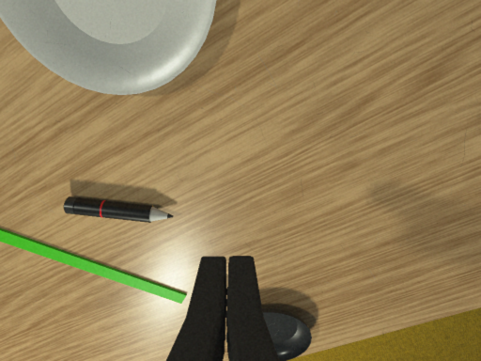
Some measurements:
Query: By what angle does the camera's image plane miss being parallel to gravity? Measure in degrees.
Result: 59
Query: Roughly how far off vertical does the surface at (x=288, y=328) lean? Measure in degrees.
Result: 90
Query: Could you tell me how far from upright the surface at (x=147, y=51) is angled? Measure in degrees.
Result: 63
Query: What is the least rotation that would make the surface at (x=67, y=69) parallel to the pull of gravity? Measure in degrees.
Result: 63
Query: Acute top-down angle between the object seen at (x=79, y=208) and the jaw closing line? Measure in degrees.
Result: 6
